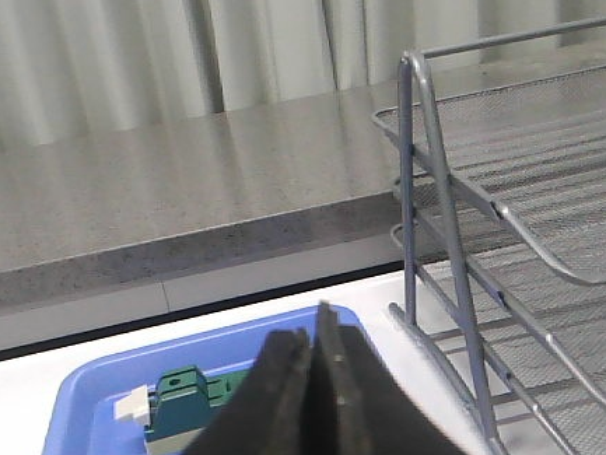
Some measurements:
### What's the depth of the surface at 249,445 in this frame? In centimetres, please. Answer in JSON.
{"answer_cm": 7.7}

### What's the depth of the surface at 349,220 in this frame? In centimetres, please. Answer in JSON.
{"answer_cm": 73.5}

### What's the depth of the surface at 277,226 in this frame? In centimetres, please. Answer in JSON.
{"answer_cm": 72.1}

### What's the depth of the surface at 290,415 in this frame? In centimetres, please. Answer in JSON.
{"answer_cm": 8.7}

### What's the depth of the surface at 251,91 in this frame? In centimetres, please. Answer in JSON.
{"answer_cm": 133.0}

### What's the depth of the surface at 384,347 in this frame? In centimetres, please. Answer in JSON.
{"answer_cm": 62.2}

